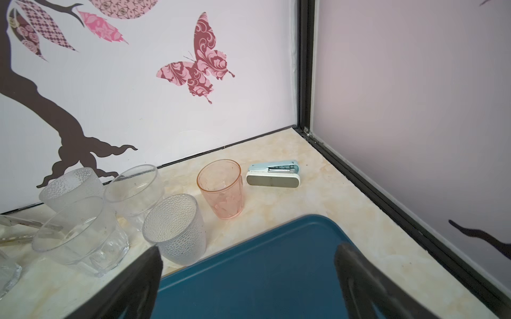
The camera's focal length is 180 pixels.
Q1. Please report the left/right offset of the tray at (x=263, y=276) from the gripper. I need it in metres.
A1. Estimate: 0.017 m right.

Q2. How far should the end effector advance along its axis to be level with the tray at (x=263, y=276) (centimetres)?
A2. The tray at (x=263, y=276) is 8.5 cm ahead.

